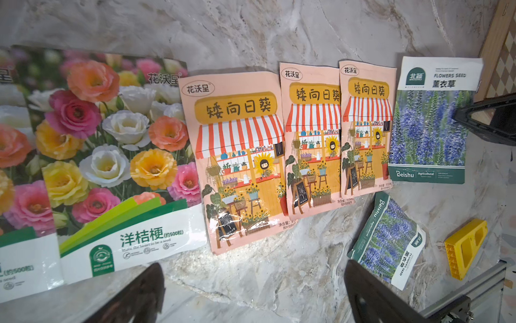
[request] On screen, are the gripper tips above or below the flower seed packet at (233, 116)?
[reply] Below.
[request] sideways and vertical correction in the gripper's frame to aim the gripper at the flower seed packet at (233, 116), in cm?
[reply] 2.2 cm left and 4.8 cm up.
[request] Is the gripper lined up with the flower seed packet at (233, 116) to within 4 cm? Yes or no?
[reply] No
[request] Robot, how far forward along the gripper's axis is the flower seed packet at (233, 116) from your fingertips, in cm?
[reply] Roughly 12.9 cm.
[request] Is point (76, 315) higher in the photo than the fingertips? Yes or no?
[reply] No.
